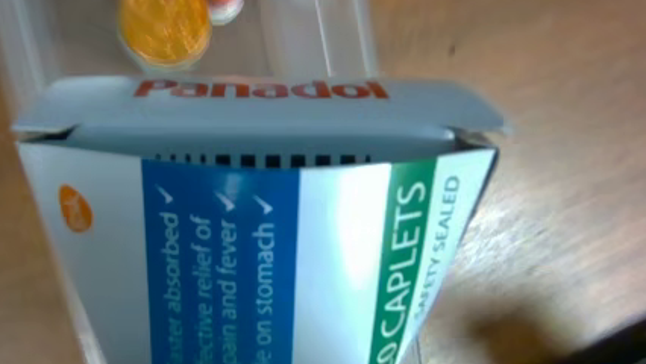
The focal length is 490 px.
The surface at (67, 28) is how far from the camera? 25.0 cm.
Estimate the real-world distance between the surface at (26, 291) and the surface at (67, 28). 14.6 cm.
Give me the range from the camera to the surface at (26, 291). 25.2 cm.
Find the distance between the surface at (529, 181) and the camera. 36.5 cm.
